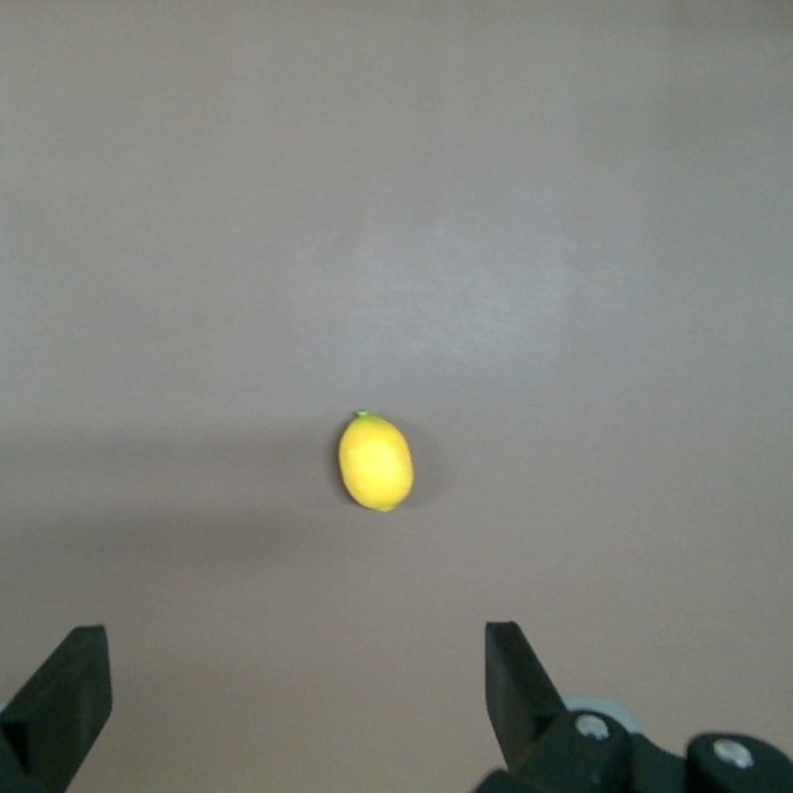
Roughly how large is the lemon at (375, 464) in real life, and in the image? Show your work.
Actual span ≈ 8.3 cm
Opposite edges: (375, 415), (375, 509)
Span in the image = 509 − 415 = 94 px
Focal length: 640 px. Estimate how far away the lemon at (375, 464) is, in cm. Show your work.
Distance = focal length × actual span ÷ span in the image = 640 × 8.3 ÷ 94 = 56.5 cm
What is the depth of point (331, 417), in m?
0.603
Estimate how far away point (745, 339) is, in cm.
59.3
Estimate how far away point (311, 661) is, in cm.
61.5
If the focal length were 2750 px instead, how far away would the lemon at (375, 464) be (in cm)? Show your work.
Distance = focal length × actual span ÷ span in the image = 2750 × 8.3 ÷ 94 = 242.8 cm
